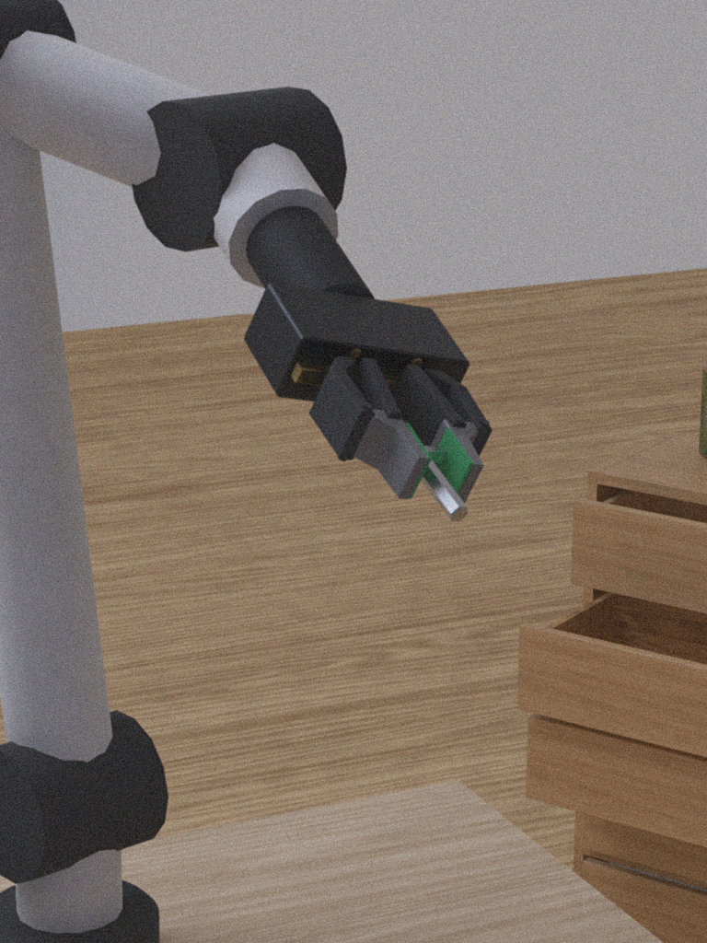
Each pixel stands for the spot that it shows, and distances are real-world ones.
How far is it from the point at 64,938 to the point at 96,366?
4.370 meters

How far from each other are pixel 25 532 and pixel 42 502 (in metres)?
0.019

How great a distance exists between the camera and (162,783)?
1.452m

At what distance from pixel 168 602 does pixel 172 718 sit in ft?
1.663

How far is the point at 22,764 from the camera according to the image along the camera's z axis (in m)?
1.410

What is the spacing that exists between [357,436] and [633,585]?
5.716 ft

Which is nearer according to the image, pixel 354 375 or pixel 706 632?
pixel 354 375

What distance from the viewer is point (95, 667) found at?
143.0 centimetres

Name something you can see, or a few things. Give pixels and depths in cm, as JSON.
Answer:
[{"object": "hex key", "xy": [443, 485], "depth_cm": 115.4}]

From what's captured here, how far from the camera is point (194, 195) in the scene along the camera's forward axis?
4.344 feet

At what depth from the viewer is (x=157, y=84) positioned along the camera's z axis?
53.27 inches

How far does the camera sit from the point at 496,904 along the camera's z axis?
1.565 m

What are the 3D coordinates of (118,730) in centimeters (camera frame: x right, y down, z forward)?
(-13.3, 14.6, 145.4)

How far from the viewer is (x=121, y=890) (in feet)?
4.838

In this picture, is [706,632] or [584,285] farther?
[584,285]

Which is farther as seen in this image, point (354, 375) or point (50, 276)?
point (50, 276)

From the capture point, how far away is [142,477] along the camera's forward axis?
4.952 metres

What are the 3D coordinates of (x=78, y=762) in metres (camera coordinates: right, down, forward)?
(-0.152, 0.161, 1.424)
